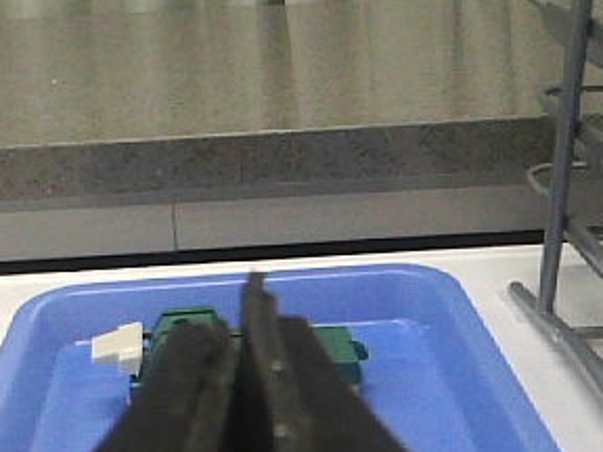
(1) Estimate how far the point at (42, 392) lies from the point at (227, 256) in the physical scene. I need it in m.
Solution: 0.215 m
(2) Camera-to-point at (438, 149) range? I need it in m.
Solution: 0.727 m
(3) Measure the straight-line distance from the point at (438, 149) to the point at (363, 323). I need it in m.
Solution: 0.155 m
(4) Would you say the point at (363, 323) or the point at (189, 450) is farther from the camera?
Solution: The point at (363, 323)
(5) Which is further into the scene, the point at (195, 137) or the point at (549, 11)?
Solution: The point at (195, 137)
(6) If I drew a straight line from the point at (189, 450) to the point at (195, 137), how long would it be? I need it in m.
Solution: 0.634 m
(7) Can you tell how far the point at (227, 256) is from the camera? I need it in m.
Solution: 0.748 m
